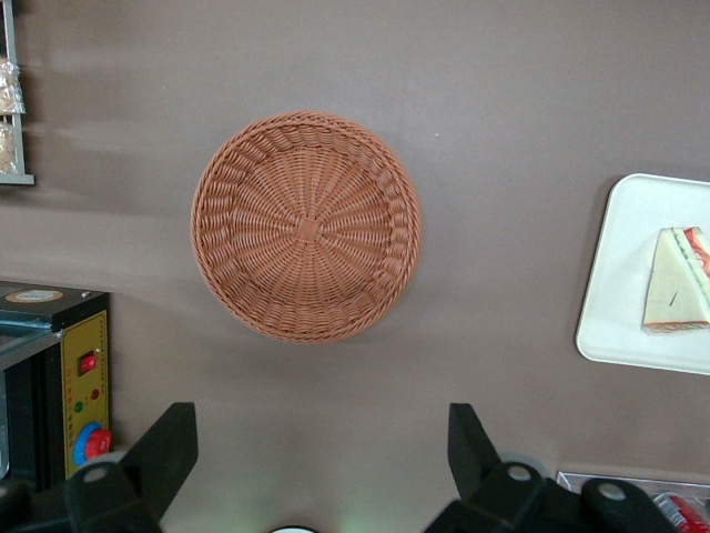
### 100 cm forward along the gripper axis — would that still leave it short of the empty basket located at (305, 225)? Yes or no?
no

